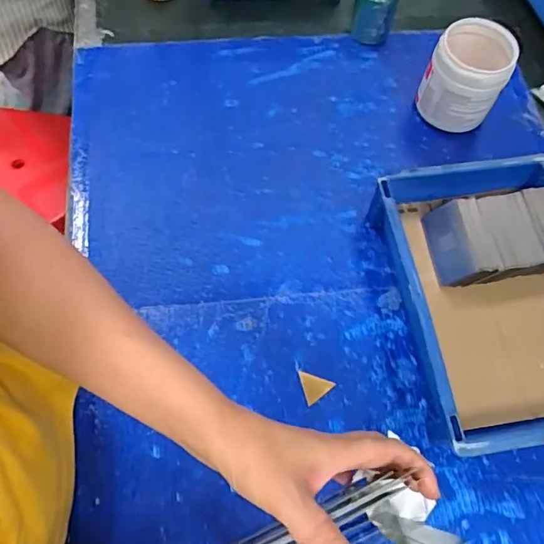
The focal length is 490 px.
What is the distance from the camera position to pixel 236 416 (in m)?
0.310

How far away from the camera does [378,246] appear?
0.591m

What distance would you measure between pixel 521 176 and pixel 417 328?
0.221 m

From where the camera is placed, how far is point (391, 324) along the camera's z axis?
54.6cm

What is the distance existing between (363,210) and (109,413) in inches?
14.57

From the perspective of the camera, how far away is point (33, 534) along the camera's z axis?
342mm

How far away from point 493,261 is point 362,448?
29.3 cm

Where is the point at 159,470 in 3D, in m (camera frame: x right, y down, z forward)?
(-0.111, 0.196, 0.480)

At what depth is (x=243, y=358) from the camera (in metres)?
0.527

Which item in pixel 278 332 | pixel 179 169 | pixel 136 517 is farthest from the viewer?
pixel 179 169

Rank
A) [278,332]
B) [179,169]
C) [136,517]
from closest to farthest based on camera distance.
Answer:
[136,517] → [278,332] → [179,169]

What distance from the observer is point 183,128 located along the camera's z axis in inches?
25.69

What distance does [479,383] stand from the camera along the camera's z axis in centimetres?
50.9

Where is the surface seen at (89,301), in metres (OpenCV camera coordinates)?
(-0.113, 0.018, 0.303)

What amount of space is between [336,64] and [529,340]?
1.518 ft

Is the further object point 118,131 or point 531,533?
point 118,131

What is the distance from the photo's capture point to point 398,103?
683 millimetres

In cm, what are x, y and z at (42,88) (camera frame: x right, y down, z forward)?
(-52.5, -42.2, 111.9)

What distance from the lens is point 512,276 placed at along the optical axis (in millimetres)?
553

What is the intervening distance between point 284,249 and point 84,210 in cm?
25.1

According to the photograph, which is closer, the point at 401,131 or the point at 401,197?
the point at 401,197

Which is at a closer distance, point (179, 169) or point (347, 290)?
point (347, 290)

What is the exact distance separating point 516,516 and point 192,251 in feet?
1.427
